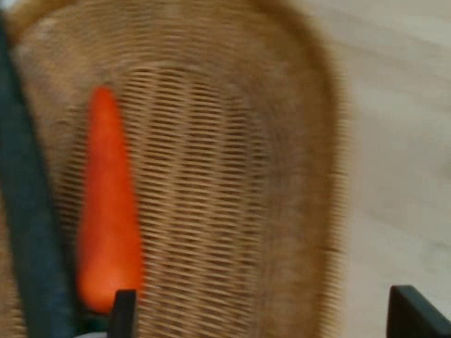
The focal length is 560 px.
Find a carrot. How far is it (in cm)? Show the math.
Pixel: (108, 219)
Edges: (83, 200), (135, 200)
Apparent size = 135 - 83 = 52 px
Physical size ≈ 3.6 cm
Distance = focal length * physical size / apparent size = 560 * 3.6 / 52 = 38.8 cm
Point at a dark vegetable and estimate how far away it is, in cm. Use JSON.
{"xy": [20, 190], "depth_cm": 35.8}
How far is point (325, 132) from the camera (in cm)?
36.5
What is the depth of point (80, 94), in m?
0.442
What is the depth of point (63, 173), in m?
0.426
